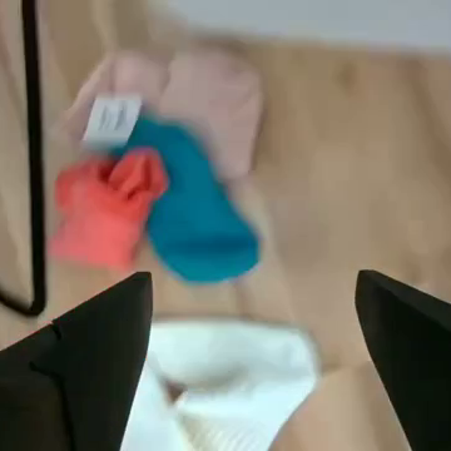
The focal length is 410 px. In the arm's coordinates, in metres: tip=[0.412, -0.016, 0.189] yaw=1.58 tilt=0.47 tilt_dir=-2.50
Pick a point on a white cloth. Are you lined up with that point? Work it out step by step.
White cloth: at (226, 377)
Spot straight below the gripper: (318, 256)
Error right in the picture ≈ -0.069 m
Error up in the picture ≈ -0.093 m
Picture right, in the arm's axes = (cos(yaw), sin(yaw)) = (cos(1.58), sin(1.58)) = (-0.009, 1.000)
Picture up, in the arm's axes = (-sin(yaw), cos(yaw)) = (-1.000, -0.009)
Move = error right × picture right + error up × picture up = -0.069 × (-0.009, 1.000) + (-0.093) × (-1.000, -0.009) = (0.094, -0.068) m
Goal = tip + move = (0.412, -0.016) + (0.094, -0.068) = (0.506, -0.084) m
Distance to move = √(0.094² + (-0.068)²) = 0.116 m
Lined up (within 0.02 m)? 0.116 ≥ 0.02, so no
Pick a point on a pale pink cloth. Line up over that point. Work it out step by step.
Pale pink cloth: at (184, 93)
Spot straight below the gripper: (318, 256)
Error right in the picture ≈ -0.102 m
Error up in the picture ≈ 0.127 m
Picture right, in the arm's axes = (cos(yaw), sin(yaw)) = (cos(1.58), sin(1.58)) = (-0.009, 1.000)
Picture up, in the arm's axes = (-sin(yaw), cos(yaw)) = (-1.000, -0.009)
Move = error right × picture right + error up × picture up = -0.102 × (-0.009, 1.000) + 0.127 × (-1.000, -0.009) = (-0.126, -0.103) m
Goal = tip + move = (0.412, -0.016) + (-0.126, -0.103) = (0.286, -0.119) m
Distance to move = √((-0.126)² + (-0.103)²) = 0.163 m
Lined up to begin with (within 0.02 m)? 0.163 ≥ 0.02, so no
